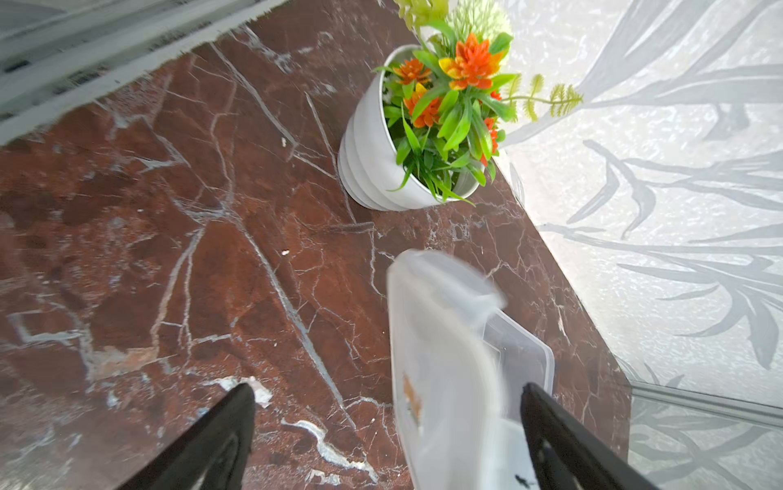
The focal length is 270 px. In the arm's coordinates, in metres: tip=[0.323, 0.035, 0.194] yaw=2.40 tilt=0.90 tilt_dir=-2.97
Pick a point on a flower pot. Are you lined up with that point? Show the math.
Flower pot: at (369, 161)
Where the gripper would land, going straight down: (260, 342)
Gap right in the picture ≈ 0.055 m
Gap up in the picture ≈ 0.141 m
Picture right, in the arm's axes = (cos(yaw), sin(yaw)) = (cos(2.40), sin(2.40)) = (-0.737, 0.675)
Picture up, in the arm's axes = (-sin(yaw), cos(yaw)) = (-0.675, -0.737)
Move = gap right * picture right + gap up * picture up = 0.055 * (-0.737, 0.675) + 0.141 * (-0.675, -0.737) = (-0.136, -0.067) m
New position = tip + move = (0.323, 0.035) + (-0.136, -0.067) = (0.187, -0.032) m
Distance to move = sqrt((-0.136)^2 + (-0.067)^2) = 0.152 m
Lined up (within 0.02 m)? 0.152 >= 0.02, so no
